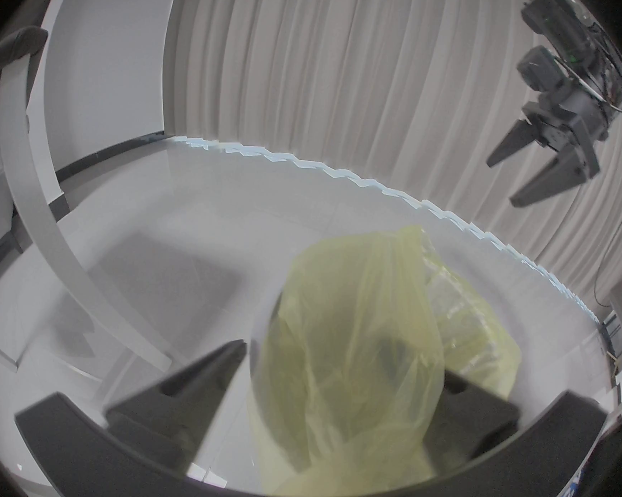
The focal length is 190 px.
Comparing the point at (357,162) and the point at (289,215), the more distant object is the point at (357,162).
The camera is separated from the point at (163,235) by 46.5 centimetres.
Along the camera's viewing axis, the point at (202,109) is 109.5 centimetres out.
